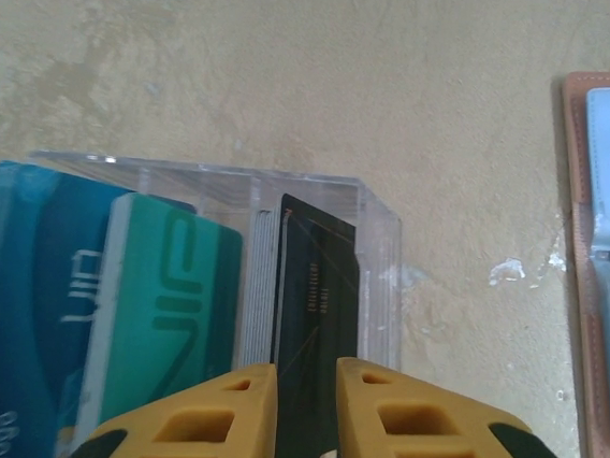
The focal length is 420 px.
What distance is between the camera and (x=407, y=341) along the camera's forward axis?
0.164m

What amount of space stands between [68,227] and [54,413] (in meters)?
0.050

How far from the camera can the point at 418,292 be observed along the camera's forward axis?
0.168 metres

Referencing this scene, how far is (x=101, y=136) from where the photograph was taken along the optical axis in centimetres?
19.3

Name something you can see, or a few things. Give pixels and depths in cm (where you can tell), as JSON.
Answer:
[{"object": "green card", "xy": [164, 302], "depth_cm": 12.1}, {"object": "blue card", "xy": [25, 324], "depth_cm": 10.8}, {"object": "clear box", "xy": [383, 251]}, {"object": "dark card", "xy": [319, 281], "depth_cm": 12.9}]

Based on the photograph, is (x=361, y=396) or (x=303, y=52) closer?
(x=361, y=396)

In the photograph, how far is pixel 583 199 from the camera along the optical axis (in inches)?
6.62

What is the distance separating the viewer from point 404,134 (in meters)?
0.183

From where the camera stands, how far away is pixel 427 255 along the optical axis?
0.560ft

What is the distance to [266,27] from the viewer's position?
20.0 centimetres

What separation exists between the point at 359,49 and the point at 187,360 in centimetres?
15.3

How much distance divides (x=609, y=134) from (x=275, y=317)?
0.502 feet

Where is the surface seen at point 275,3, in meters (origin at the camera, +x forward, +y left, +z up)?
(0.203, 0.014, 0.110)

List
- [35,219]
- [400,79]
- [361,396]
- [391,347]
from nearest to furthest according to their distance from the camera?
1. [361,396]
2. [35,219]
3. [391,347]
4. [400,79]

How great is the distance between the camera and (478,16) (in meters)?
0.193

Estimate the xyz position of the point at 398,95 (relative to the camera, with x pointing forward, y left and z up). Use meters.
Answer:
(0.187, -0.042, 0.060)

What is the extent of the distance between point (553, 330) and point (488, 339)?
25 mm

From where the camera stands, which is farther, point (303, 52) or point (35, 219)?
point (303, 52)
